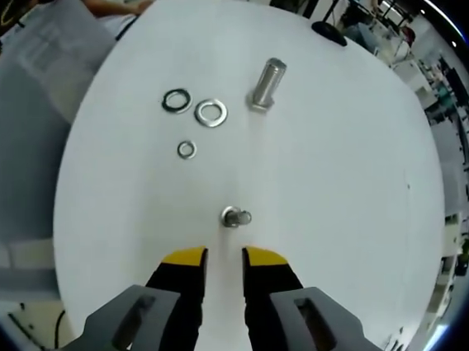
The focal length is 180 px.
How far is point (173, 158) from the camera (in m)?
0.165
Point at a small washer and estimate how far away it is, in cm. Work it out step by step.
Location: (209, 102)
Opposite edges: (195, 113), (227, 113)
Size in pixels = 227 - 195 = 32 px
True size ≈ 3.5 cm
Distance = focal length × true size / size in pixels = 180 × 3.5 / 32 = 19.7 cm
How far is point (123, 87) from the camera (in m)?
0.185
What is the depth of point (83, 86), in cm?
19.1
